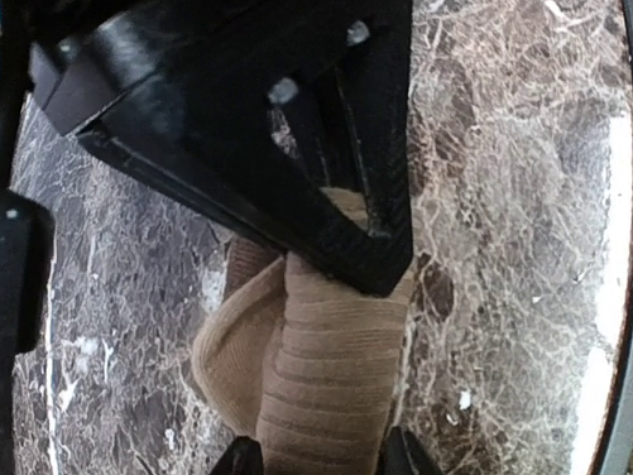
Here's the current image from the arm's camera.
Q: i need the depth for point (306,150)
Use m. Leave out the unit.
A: 0.109
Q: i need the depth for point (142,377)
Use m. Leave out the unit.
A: 0.154
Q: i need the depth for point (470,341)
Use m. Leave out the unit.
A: 0.114
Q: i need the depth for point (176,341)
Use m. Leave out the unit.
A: 0.151
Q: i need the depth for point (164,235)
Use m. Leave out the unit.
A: 0.164
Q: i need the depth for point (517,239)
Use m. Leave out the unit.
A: 0.115
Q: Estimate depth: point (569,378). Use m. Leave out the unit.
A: 0.101
